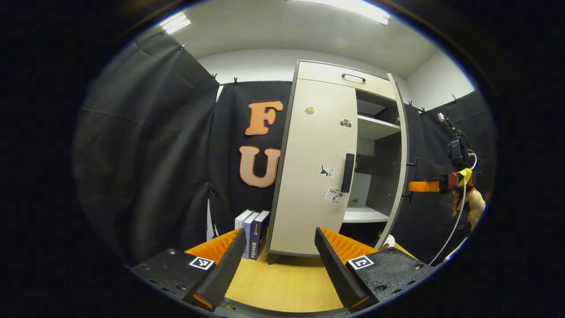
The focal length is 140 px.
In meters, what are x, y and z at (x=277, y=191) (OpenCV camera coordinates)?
(-0.015, 0.124, 0.487)

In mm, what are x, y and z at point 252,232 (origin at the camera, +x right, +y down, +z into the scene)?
(-124, 347, 525)

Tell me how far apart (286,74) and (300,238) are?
142.6cm

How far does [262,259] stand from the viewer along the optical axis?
1.740 ft

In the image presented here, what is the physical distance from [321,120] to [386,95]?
1.275 feet

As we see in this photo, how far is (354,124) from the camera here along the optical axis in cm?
46.8

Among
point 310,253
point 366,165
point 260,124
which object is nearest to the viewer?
point 310,253

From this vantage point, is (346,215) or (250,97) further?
(250,97)

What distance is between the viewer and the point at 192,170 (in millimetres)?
884

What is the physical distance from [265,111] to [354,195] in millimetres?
936

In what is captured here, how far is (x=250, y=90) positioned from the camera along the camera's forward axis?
1.11 metres

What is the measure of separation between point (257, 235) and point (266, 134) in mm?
787

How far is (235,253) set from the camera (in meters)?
0.10

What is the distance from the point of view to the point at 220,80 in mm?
1148

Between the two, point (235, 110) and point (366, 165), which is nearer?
point (366, 165)

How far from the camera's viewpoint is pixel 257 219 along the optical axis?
55.3 centimetres

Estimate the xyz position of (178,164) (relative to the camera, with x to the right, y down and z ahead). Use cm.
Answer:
(-66.8, 2.2, 73.3)

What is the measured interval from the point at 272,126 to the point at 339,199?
0.79 m

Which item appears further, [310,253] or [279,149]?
[279,149]

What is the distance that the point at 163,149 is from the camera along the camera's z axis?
0.61 metres

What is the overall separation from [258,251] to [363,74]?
111.0 cm

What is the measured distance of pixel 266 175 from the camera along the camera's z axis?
1019 mm

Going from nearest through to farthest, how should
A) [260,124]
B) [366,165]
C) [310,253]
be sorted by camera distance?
1. [310,253]
2. [366,165]
3. [260,124]
